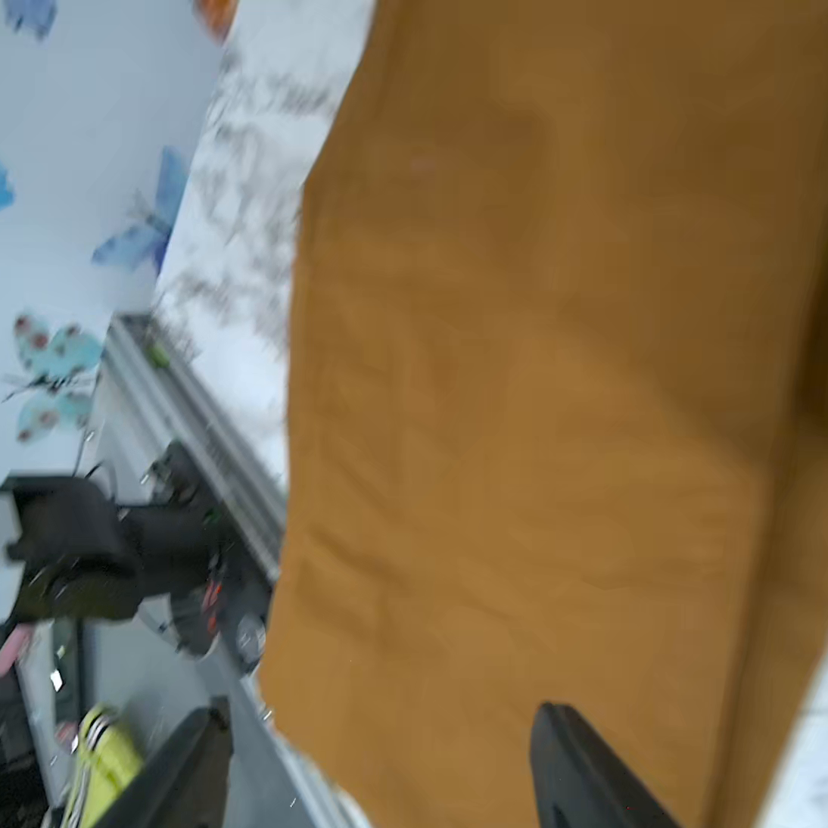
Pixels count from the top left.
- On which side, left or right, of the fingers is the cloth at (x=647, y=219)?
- Right
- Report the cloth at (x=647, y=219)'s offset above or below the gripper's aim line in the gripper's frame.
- Up 0.08 m
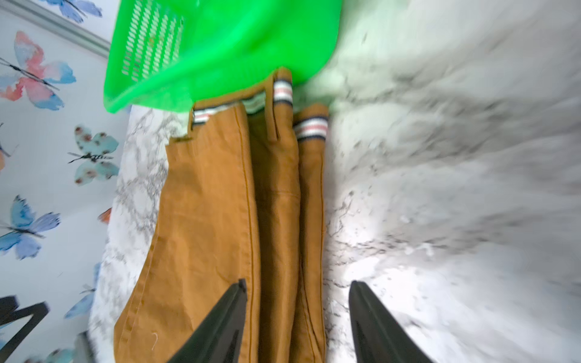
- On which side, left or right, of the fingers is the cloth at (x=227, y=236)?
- Left
